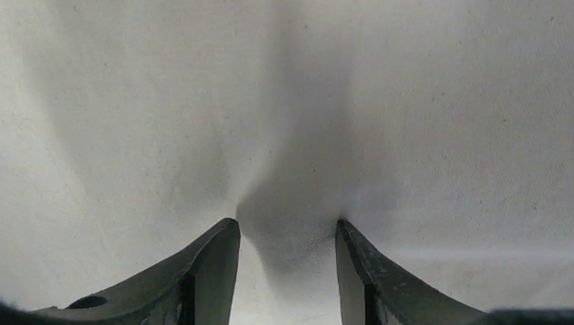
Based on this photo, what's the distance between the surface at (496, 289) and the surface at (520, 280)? Around 0.9 centimetres, point to point.
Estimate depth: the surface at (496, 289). The surface at (496, 289) sits about 15.2 centimetres away.
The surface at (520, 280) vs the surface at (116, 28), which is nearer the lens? The surface at (116, 28) is the nearer one.
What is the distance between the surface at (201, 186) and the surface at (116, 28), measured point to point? Roughly 5.8 centimetres.
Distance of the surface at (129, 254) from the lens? About 17.4 centimetres from the camera.
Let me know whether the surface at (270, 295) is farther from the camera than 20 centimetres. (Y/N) N
